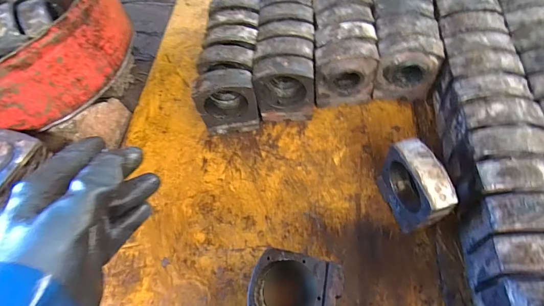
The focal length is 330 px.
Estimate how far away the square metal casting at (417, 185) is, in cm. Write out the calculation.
Edges: (393, 143), (436, 222)
Physical span ≈ 19.8 cm
Span in the image = √((436 - 393)² + (222 - 143)²) = 90 px
Depth = focal length · physical span / span in the image = 330 · 19.8 / 90 = 72.6 cm
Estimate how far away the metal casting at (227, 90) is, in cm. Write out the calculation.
Edges: (193, 100), (256, 101)
Physical span ≈ 17.4 cm
Span in the image = √((256 - 193)² + (101 - 100)²) = 63 px
Depth = focal length · physical span / span in the image = 330 · 17.4 / 63 = 91.1 cm
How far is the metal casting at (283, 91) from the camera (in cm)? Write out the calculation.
Edges: (282, 55), (282, 120)
Physical span ≈ 17.9 cm
Span in the image = 120 - 55 = 65 px
Depth = focal length · physical span / span in the image = 330 · 17.9 / 65 = 90.9 cm
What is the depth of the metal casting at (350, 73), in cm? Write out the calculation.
Edges: (347, 39), (347, 103)
Physical span ≈ 18.8 cm
Span in the image = 103 - 39 = 64 px
Depth = focal length · physical span / span in the image = 330 · 18.8 / 64 = 96.9 cm
